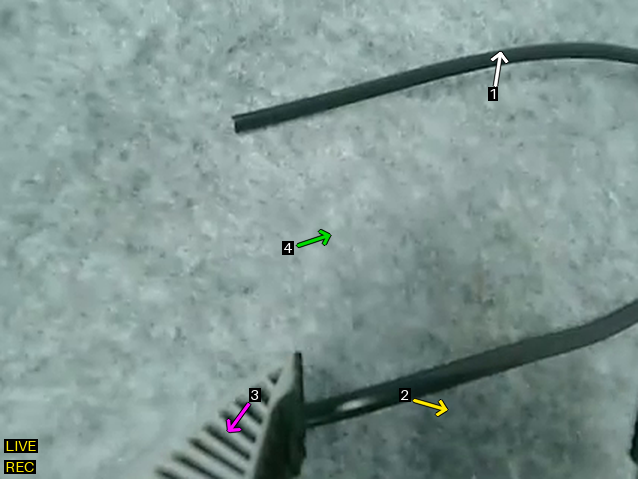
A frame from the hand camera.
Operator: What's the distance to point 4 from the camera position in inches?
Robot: ~6.5 inches
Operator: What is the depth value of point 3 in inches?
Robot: ~3.8 inches
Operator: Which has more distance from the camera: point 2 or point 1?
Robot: point 1
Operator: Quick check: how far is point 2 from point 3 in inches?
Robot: ~3.0 inches
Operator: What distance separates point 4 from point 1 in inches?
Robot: ~3.0 inches
